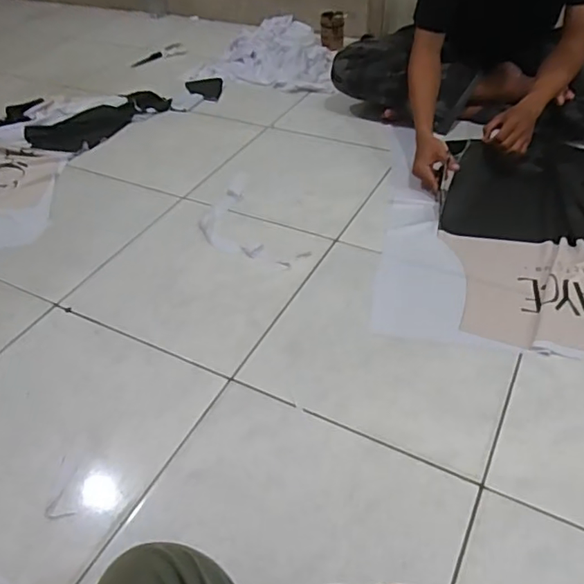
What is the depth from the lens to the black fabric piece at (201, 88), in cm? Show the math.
Edges: (185, 87), (222, 87)
Physical size across the line of sight ≈ 11.9 cm
Size in the image = 222 − 185 = 37 px
Focal length ≈ 530 px
Depth = focal length × physical size / size in the image = 530 × 11.9 / 37 = 170.5 cm
